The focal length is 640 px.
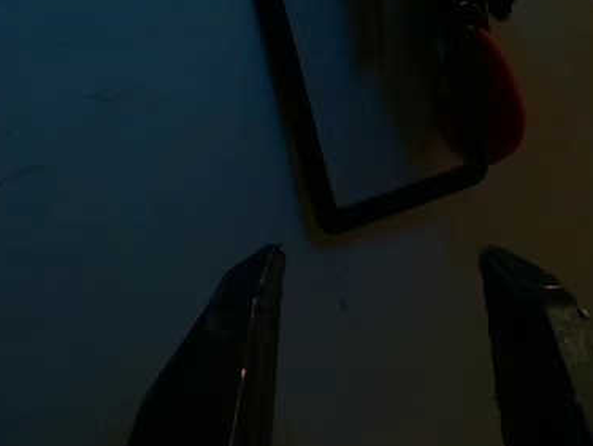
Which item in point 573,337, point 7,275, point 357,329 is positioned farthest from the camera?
point 357,329

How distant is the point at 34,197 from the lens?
0.538 ft

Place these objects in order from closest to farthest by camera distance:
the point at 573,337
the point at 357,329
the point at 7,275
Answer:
the point at 573,337 < the point at 7,275 < the point at 357,329

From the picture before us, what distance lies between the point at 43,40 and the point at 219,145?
56mm

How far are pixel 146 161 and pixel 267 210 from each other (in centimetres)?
4.5

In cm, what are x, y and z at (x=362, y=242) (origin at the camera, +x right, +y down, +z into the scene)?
(2.4, 0.7, 23.4)

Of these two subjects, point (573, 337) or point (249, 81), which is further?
point (249, 81)

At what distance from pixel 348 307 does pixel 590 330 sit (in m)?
0.158

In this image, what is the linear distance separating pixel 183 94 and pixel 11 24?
4.7 centimetres

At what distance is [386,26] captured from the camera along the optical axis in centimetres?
21.0

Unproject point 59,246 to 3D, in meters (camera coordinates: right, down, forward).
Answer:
(-0.062, 0.006, 0.171)

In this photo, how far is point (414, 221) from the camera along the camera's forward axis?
0.247m

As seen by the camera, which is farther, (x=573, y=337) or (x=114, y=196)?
(x=114, y=196)

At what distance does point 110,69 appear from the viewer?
16.5cm

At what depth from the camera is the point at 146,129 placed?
17.6 cm

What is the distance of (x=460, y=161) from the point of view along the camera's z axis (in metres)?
0.242

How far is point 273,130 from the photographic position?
199 millimetres

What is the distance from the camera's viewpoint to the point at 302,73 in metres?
0.199

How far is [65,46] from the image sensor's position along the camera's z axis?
15.7cm

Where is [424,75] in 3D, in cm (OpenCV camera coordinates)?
(4.6, -5.4, 22.6)

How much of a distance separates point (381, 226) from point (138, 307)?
3.71 inches

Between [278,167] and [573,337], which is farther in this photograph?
[278,167]

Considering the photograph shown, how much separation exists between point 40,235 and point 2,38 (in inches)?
1.96
